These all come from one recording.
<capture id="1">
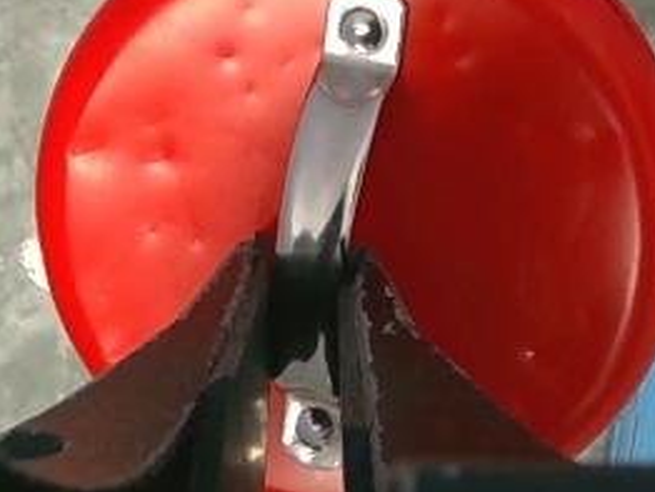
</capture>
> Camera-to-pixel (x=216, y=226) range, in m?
0.154 m
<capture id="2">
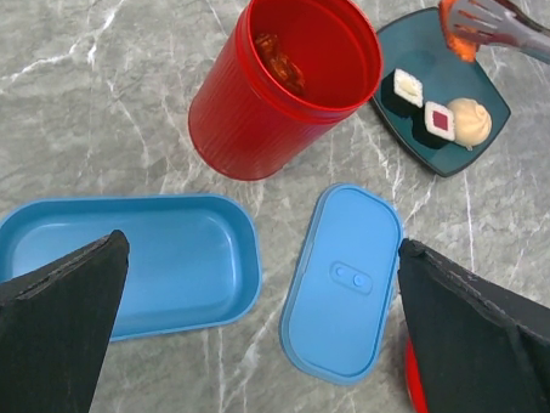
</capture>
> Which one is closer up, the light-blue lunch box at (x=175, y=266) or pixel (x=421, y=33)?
the light-blue lunch box at (x=175, y=266)
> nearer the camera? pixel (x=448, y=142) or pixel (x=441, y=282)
pixel (x=441, y=282)
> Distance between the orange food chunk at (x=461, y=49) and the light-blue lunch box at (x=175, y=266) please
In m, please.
0.372 m
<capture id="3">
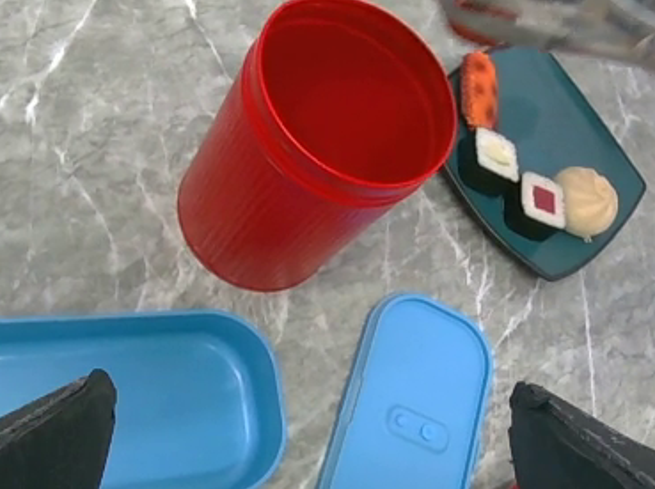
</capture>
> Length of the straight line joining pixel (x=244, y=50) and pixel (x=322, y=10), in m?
0.162 m
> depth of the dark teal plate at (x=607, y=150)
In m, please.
0.614 m
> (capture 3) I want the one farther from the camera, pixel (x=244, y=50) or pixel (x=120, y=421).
pixel (x=244, y=50)
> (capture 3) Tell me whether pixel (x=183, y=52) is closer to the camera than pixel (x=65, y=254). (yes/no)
no
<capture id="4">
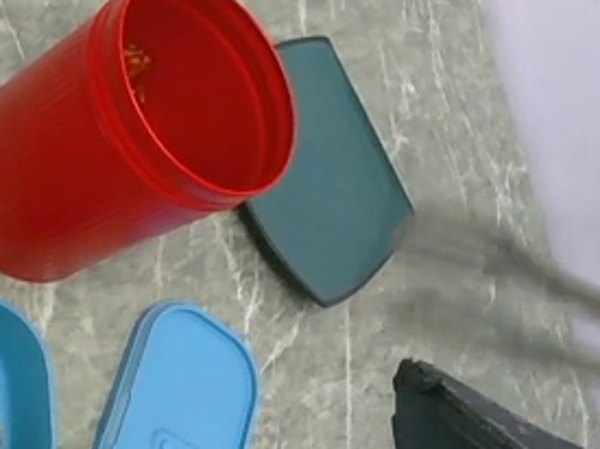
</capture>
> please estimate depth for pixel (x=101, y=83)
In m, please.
0.342 m
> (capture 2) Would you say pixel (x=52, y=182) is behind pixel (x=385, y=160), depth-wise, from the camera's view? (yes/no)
no
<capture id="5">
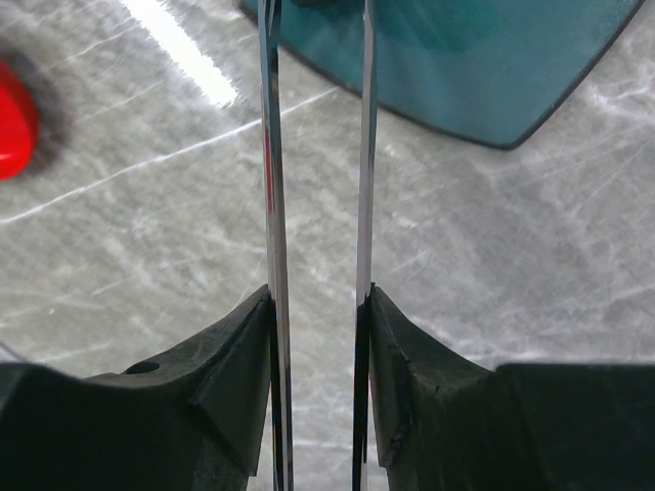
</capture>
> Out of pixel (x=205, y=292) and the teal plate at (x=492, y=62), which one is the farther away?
pixel (x=205, y=292)
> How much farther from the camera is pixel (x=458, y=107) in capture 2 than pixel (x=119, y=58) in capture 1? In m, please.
0.387 m
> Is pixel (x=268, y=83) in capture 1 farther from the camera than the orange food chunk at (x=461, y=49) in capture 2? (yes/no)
no
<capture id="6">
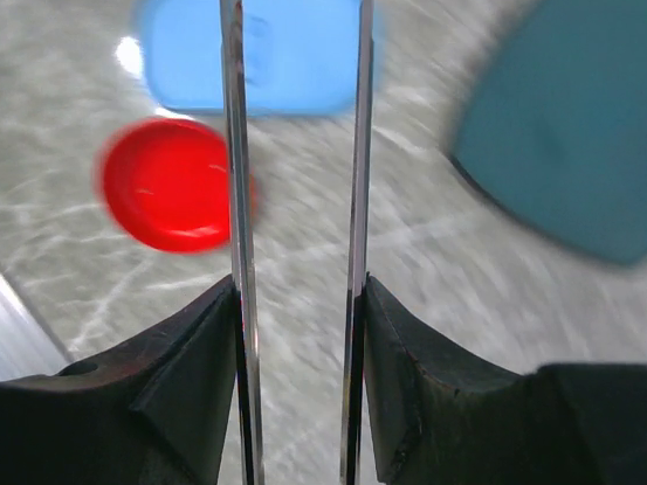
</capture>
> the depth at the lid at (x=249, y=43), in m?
0.341 m
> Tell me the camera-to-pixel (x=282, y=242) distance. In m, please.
0.378 m
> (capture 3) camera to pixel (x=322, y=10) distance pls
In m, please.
0.360 m
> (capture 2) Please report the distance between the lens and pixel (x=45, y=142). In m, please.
0.381 m
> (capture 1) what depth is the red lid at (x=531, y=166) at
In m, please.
0.146 m
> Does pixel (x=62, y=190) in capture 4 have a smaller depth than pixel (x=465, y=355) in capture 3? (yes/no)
yes
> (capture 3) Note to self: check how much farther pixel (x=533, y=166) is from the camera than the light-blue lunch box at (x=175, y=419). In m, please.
0.185 m
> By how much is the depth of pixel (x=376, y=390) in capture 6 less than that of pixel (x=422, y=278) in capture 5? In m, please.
0.175 m
